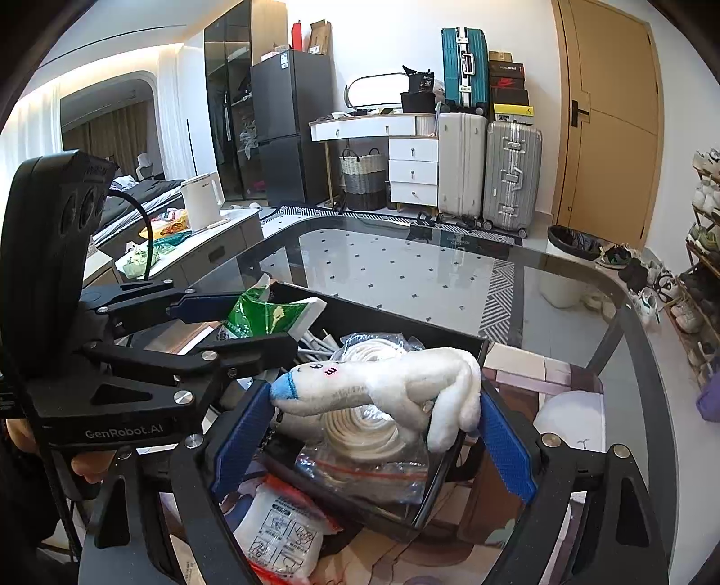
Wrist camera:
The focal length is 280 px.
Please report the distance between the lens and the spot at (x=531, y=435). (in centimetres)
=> I'd say 7.0 cm.
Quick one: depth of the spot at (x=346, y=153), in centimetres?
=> It's 192.1 cm away.
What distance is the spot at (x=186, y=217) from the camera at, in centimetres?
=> Close to 97.9 cm.
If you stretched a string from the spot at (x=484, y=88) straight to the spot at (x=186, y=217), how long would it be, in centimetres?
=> roughly 177.7 cm
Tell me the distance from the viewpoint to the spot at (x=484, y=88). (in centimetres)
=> 115.7 cm.
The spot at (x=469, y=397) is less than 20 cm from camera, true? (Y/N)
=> Y
